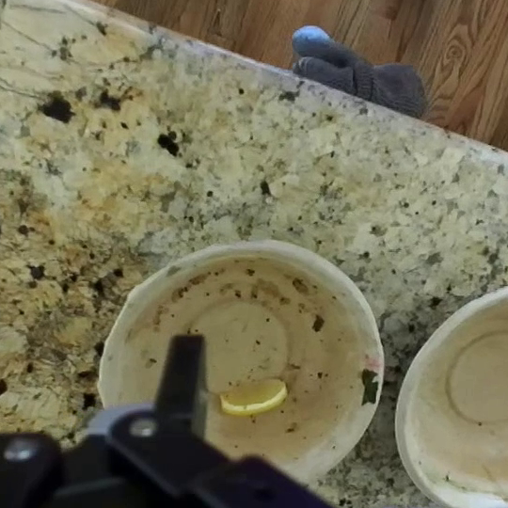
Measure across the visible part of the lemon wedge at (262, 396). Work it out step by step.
Physical size ≈ 5.4 cm
Edges: (221, 405), (287, 391)
Size in the image = √((287 - 221)² + (405 - 391)²) = 67 px
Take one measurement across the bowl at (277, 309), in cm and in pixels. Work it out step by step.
Physical size ≈ 19.8 cm
Edges: (128, 296), (377, 397)
Size in the image = √((377 - 128)² + (397 - 296)²) = 269 px
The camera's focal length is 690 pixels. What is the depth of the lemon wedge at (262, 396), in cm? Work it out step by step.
Depth = focal length × physical size / size in the image = 690 × 5.4 / 67 = 55.6 cm
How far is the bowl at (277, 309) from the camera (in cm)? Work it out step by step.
Depth = focal length × physical size / size in the image = 690 × 19.8 / 269 = 50.8 cm
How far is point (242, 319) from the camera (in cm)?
54.6
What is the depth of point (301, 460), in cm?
55.0
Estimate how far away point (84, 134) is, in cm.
49.1
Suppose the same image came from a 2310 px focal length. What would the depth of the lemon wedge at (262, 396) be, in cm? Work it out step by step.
Depth = focal length × physical size / size in the image = 2310 × 5.4 / 67 = 186.2 cm
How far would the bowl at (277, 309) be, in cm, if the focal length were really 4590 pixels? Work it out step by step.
Depth = focal length × physical size / size in the image = 4590 × 19.8 / 269 = 337.9 cm
